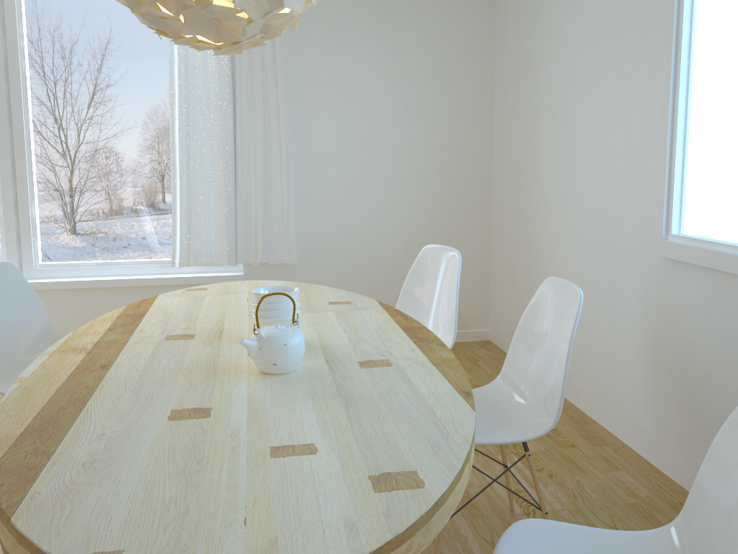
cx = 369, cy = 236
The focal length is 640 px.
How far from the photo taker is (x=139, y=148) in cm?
405

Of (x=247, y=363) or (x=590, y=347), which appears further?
(x=590, y=347)

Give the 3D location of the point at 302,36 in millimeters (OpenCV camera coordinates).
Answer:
(-424, -1274, 4061)

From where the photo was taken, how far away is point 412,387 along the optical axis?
5.19 ft

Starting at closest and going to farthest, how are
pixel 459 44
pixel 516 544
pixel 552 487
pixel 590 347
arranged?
1. pixel 516 544
2. pixel 552 487
3. pixel 590 347
4. pixel 459 44

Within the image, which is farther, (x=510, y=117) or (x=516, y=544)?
(x=510, y=117)

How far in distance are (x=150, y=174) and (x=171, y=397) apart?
2.83m

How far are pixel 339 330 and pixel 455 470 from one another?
99 centimetres

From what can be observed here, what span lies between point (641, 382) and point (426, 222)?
1.92 metres

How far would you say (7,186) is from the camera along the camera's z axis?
12.8 feet

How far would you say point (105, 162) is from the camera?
4024 millimetres

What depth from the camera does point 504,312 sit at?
426 centimetres

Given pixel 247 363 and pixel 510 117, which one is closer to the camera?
pixel 247 363

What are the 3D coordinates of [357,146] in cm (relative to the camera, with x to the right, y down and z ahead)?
(-8, -60, 421)

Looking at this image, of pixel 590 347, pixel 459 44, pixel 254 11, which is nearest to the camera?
pixel 254 11

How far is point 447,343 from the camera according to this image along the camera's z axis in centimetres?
270

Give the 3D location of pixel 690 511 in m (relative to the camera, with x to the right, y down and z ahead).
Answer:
(0.67, 0.57, 1.33)

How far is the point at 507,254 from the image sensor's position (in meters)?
4.19

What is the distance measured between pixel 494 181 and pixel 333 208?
112 cm

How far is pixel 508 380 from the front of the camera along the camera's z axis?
2.23m

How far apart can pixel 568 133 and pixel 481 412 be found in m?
1.78

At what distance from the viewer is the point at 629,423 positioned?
286 cm

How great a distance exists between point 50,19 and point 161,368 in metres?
3.04
